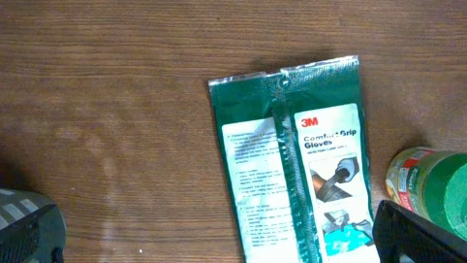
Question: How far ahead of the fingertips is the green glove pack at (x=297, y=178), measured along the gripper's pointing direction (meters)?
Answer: 0.165

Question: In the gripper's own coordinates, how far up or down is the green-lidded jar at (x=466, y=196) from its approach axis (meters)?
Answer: 0.085 down

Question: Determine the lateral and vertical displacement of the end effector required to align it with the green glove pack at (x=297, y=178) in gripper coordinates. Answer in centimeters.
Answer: 7.2 right / 11.4 down

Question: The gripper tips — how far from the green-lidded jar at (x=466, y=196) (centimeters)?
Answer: 22.5

